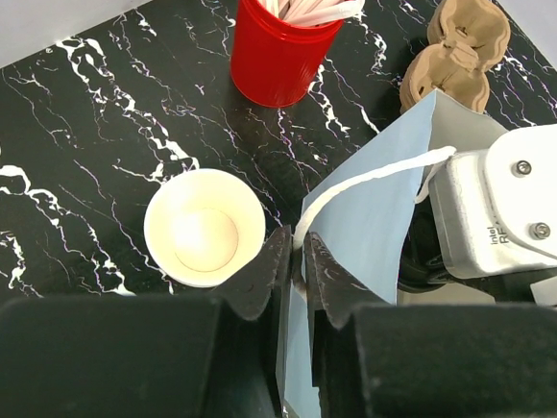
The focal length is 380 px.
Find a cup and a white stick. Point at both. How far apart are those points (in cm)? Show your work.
Cup: pixel (277, 58), depth ≈ 37.4 cm
White stick: pixel (349, 9), depth ≈ 30.1 cm
Difference in the image plane ≈ 6.5 cm
Depth difference = 37.4 - 30.1 = 7.3 cm
Total distance = √(difference in the image plane² + depth difference²) = √(6.5² + 7.3²) = 9.8 cm
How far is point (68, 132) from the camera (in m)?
0.404
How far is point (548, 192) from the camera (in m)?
0.115
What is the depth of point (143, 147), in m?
0.420
